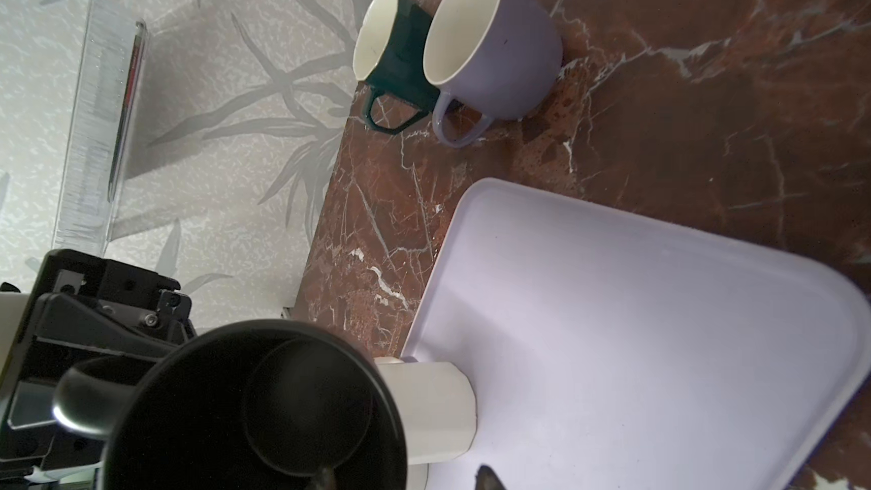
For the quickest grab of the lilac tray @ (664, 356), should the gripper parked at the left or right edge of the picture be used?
right
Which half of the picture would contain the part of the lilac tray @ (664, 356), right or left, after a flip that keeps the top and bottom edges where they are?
left
